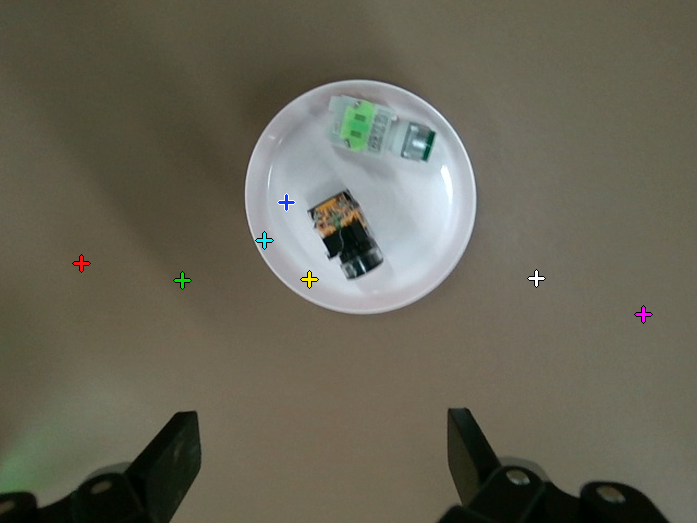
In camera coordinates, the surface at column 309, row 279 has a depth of thirty-seven centimetres.
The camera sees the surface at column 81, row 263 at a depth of forty-one centimetres.
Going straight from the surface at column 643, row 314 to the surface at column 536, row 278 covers nine centimetres.
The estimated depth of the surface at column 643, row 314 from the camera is thirty-four centimetres.
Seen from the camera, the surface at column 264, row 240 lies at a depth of thirty-six centimetres.
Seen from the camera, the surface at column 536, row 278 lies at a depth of thirty-four centimetres.
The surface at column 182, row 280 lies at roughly thirty-nine centimetres from the camera.
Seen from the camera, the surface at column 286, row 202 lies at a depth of thirty-six centimetres.
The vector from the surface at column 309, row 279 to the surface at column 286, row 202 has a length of seven centimetres.
